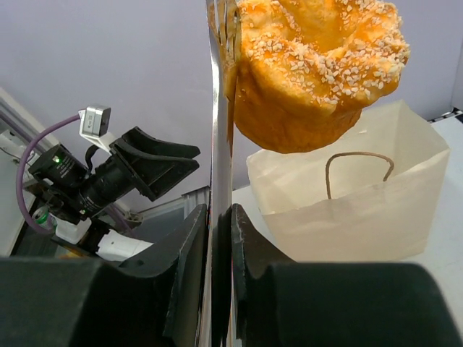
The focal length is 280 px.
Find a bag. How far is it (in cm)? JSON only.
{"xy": [377, 218], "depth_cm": 42.2}
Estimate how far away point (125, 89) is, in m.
0.66
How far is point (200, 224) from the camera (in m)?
0.11
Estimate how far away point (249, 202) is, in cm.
82.1
